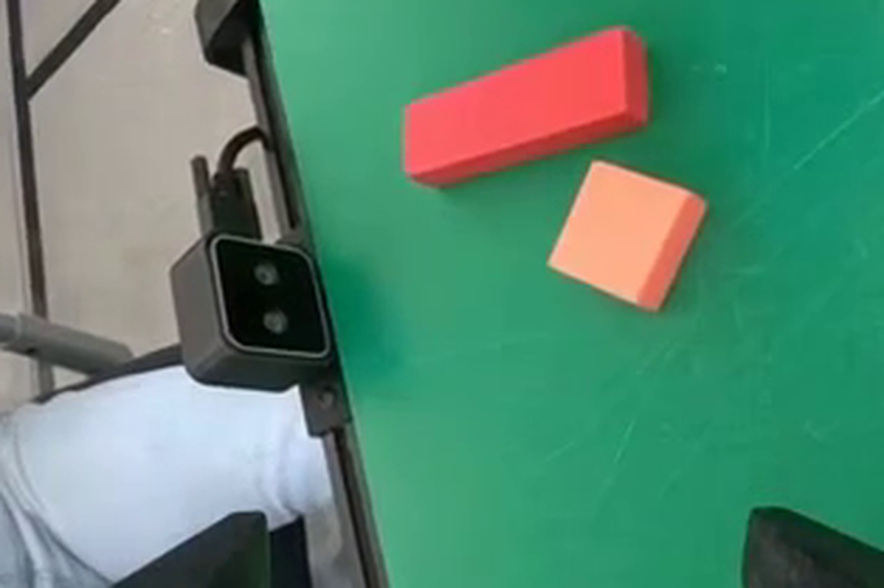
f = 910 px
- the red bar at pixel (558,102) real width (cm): 2.9
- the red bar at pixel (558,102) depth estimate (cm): 25.8
